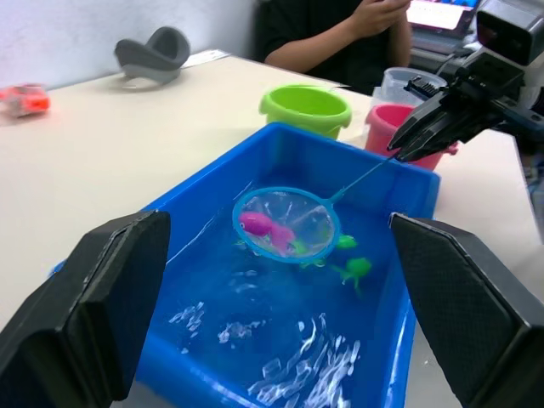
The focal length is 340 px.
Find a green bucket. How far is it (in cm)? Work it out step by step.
Position in the image: (318, 118)
Edge pixels: (263, 97), (350, 119)
Size in the image = sqrt((350 - 263)^2 + (119 - 97)^2) = 90 px
Physical size: about 11.6 cm
Depth = focal length * physical size / size in the image = 340 * 11.6 / 90 = 43.8 cm
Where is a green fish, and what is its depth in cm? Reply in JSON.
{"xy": [358, 268], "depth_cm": 29.5}
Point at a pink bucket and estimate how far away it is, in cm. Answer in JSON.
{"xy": [384, 131], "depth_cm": 42.6}
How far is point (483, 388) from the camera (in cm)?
6.3
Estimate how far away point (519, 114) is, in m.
0.256
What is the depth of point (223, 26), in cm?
101.2
